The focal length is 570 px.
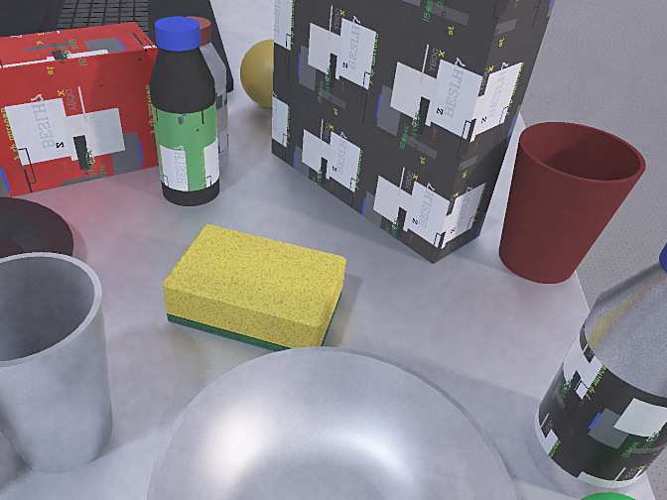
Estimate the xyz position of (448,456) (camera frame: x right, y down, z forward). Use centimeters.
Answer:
(5.5, 9.9, 27.9)

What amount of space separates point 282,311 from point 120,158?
0.23m

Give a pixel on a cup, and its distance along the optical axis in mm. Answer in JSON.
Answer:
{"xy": [48, 384], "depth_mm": 225}

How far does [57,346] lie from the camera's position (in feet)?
0.71

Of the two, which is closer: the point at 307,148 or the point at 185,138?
the point at 185,138

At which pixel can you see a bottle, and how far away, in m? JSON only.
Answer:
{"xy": [641, 365], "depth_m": 0.236}

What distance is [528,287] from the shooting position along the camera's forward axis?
1.360 ft

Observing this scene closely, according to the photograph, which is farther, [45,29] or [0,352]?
[45,29]

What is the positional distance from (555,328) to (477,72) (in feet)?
0.57

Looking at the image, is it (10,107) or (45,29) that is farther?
(45,29)

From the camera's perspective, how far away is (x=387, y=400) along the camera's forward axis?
29.9 cm

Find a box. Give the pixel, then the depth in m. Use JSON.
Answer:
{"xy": [39, 107], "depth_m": 0.413}

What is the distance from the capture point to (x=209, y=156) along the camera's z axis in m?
0.43

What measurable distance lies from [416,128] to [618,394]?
0.21 m

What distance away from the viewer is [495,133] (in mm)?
381

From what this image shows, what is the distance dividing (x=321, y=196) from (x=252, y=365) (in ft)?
0.72

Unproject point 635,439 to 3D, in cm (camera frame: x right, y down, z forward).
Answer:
(13.1, 8.3, 25.9)

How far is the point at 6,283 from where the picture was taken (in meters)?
0.26

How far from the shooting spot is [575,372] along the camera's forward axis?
26.8cm

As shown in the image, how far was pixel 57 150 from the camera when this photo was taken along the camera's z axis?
1.439ft
